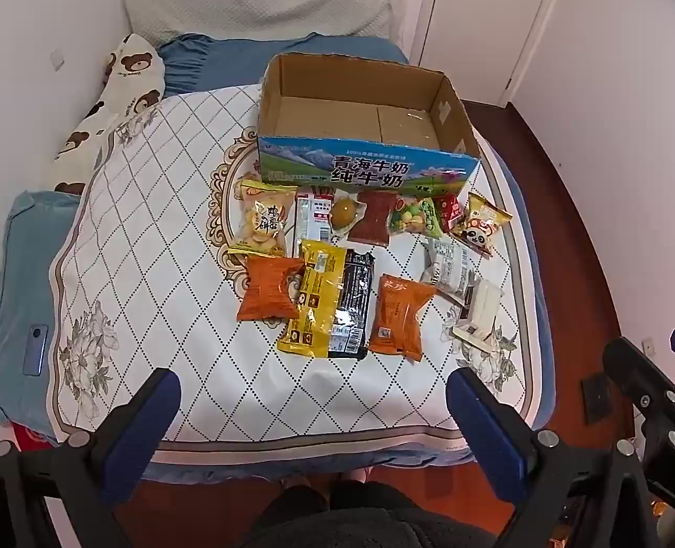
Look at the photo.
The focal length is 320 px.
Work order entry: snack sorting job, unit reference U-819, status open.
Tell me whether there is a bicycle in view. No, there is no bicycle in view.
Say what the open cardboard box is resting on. The open cardboard box is resting on a white cloth with a diamond pattern.
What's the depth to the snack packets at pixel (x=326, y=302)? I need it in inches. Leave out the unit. 16.7
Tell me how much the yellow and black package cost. I can't tell from the photo what the yellow and black package cost.
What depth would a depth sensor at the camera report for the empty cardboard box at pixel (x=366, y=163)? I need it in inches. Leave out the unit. 17.5
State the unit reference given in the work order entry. The unit reference is U-819.
